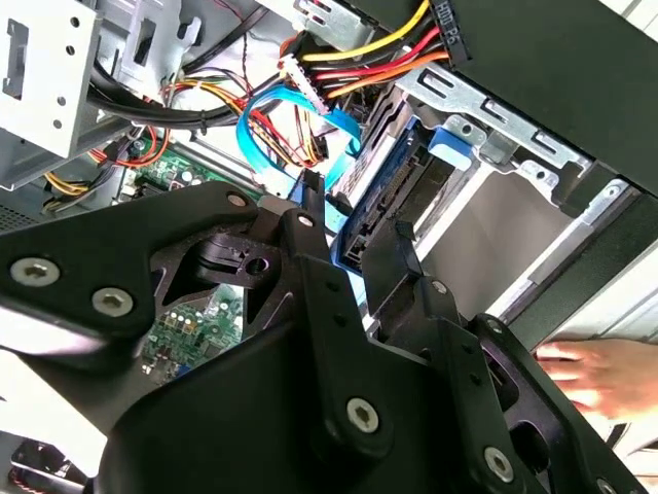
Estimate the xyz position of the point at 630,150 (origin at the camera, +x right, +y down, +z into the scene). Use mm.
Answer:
(106, -33, 140)

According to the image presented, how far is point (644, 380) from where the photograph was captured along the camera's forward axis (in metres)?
0.371

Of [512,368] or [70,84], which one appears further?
[70,84]

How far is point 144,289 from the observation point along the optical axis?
71 mm

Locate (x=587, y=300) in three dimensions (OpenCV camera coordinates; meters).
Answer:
(0.111, 0.023, 0.171)

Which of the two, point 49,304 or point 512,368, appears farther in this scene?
point 512,368

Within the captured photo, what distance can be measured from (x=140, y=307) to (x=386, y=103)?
7.96 inches

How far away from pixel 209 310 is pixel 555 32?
359 millimetres

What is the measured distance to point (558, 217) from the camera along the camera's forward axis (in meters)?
0.184

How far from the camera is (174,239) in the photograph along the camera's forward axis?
87mm

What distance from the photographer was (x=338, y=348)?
7.4 cm

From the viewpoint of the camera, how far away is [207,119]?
0.863 ft

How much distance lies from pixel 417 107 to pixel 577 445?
13.2cm

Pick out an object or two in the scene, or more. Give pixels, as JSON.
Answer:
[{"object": "thin blue cable", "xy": [245, 136]}]

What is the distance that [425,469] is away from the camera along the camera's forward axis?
6.8 centimetres

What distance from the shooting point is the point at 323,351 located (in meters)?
0.072

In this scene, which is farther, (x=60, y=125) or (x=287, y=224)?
(x=60, y=125)

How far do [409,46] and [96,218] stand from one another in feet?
0.357
